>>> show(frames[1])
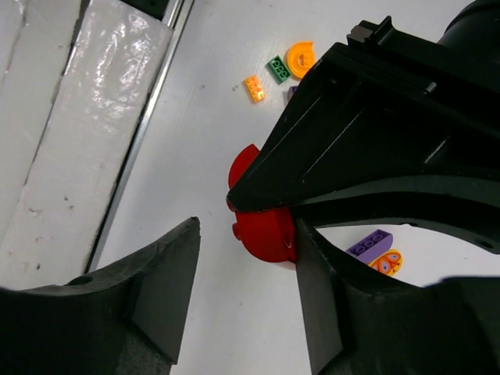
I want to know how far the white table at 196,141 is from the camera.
Its depth is about 392 millimetres.
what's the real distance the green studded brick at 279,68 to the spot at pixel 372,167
approx 319 millimetres
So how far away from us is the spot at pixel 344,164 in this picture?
127 millimetres or so.
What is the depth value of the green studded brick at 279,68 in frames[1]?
Approximately 403 millimetres.
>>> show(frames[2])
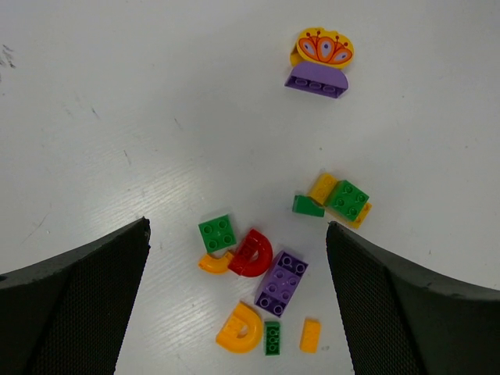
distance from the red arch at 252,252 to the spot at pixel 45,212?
About 219 millimetres, straight-line.
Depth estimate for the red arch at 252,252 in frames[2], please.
Approximately 323 millimetres.
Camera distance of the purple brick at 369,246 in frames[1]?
It's roughly 442 millimetres from the lens.
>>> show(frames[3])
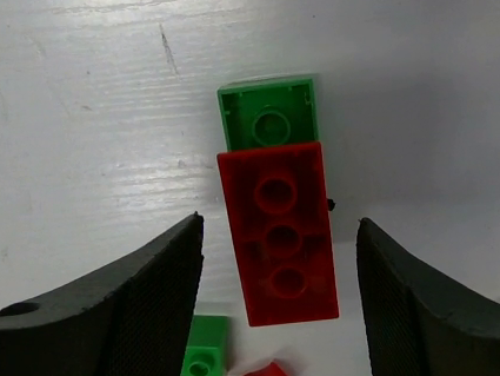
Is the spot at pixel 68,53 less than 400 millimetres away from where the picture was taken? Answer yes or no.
yes
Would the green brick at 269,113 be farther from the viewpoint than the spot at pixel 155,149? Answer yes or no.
no
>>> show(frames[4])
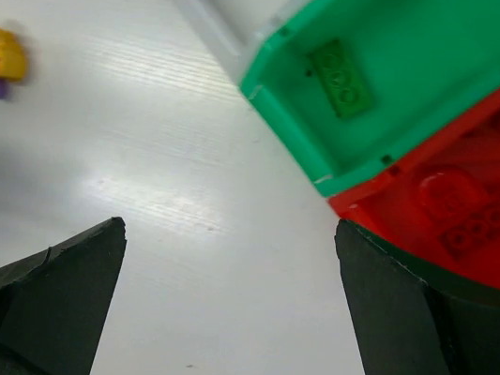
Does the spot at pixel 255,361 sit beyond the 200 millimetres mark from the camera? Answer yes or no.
yes
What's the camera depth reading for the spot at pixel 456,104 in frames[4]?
That's 237 millimetres.
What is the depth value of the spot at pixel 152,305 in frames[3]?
Looks like 103 millimetres.
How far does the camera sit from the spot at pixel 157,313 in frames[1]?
Around 87 millimetres.
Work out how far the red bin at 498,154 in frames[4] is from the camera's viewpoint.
Roughly 297 millimetres from the viewpoint.
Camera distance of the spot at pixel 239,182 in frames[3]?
It's about 137 millimetres away.
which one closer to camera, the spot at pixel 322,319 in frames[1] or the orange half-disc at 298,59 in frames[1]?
Going with the spot at pixel 322,319 in frames[1].
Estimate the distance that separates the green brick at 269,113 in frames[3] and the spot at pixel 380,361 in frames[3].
roughly 77 millimetres
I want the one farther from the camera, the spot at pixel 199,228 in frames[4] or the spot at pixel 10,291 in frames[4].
The spot at pixel 199,228 in frames[4], by depth.
